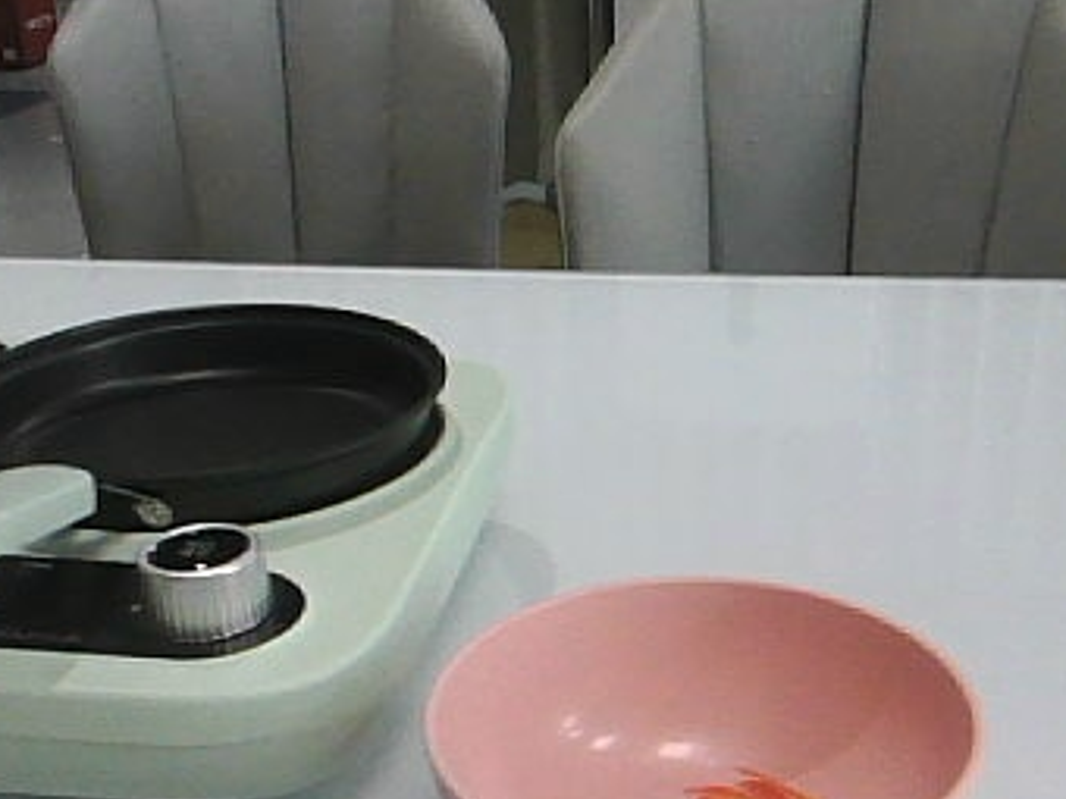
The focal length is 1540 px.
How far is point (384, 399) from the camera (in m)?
0.559
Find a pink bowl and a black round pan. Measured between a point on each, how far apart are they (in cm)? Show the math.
Pink bowl: at (603, 703), depth: about 42.0 cm
Black round pan: at (242, 412), depth: about 55.8 cm
Offset across the image: about 15.8 cm
Depth offset = 55.8 - 42.0 = 13.8 cm
Straight-line distance = sqrt(offset across the image^2 + depth offset^2) = sqrt(15.8^2 + 13.8^2) = 21.0 cm
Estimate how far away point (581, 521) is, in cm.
60.2
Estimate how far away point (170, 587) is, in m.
0.394
